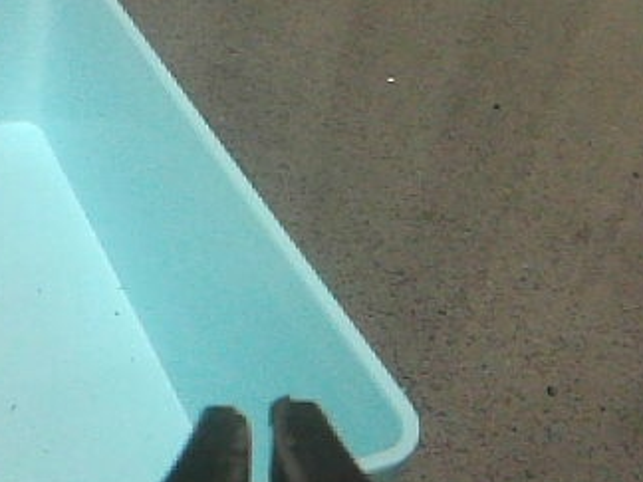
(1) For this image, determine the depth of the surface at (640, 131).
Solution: 61 centimeters.
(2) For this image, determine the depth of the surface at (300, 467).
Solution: 9 centimeters.
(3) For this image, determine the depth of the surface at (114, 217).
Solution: 38 centimeters.
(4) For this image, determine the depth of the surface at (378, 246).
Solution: 46 centimeters.
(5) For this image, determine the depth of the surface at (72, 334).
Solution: 36 centimeters.
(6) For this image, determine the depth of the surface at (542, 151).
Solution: 57 centimeters.
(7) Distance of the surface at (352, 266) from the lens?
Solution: 44 centimeters.
